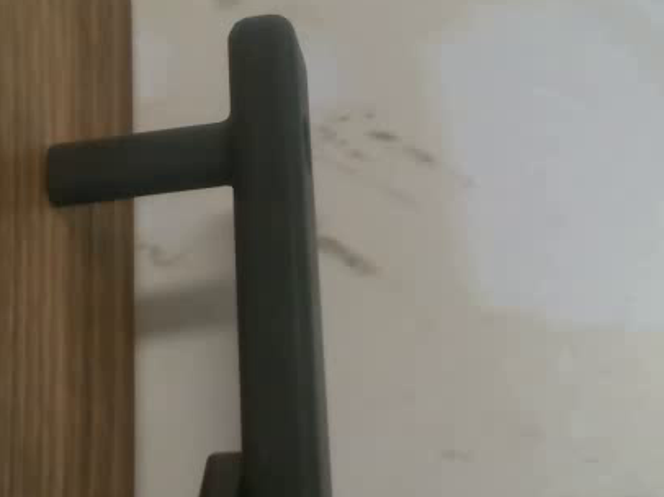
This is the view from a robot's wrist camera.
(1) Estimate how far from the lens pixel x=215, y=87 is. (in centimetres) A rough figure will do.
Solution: Roughly 29 centimetres
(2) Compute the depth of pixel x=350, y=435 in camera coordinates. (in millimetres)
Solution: Roughly 246 millimetres
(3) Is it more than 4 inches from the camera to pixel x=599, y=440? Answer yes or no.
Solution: Yes
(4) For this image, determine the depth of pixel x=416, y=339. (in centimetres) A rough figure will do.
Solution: Roughly 25 centimetres
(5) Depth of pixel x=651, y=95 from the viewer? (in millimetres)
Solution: Roughly 262 millimetres
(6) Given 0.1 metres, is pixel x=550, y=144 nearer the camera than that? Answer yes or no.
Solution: No
